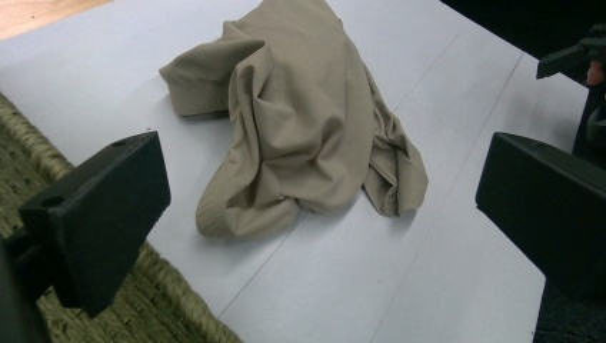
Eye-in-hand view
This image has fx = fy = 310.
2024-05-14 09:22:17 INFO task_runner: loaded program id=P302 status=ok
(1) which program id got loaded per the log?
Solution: The log shows program id P302.
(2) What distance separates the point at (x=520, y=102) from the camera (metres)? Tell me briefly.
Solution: About 0.407 metres.
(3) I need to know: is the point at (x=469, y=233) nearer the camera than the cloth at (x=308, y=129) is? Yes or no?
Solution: no
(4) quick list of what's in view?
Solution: A crumpled khaki cloth on a white surface, a woven green-brown item at the left, black gripper jaws at the sides and part of another black device at the upper right.
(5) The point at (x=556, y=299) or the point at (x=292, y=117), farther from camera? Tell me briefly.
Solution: Farther: the point at (x=556, y=299)
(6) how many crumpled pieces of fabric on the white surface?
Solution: just one
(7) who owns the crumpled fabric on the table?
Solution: Can't tell who owns it from the photo.
